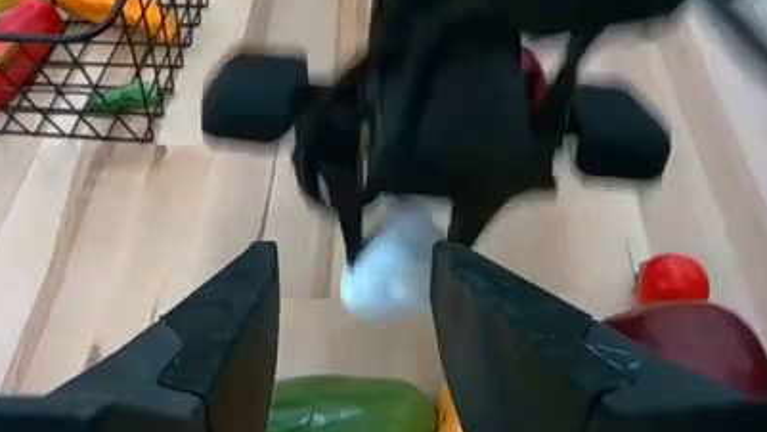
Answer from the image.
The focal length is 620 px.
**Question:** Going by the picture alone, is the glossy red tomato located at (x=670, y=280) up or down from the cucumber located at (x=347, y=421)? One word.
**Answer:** Up

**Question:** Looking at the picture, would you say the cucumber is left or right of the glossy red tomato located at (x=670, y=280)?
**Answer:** Left

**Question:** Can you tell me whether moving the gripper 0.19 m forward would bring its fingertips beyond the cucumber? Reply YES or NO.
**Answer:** YES

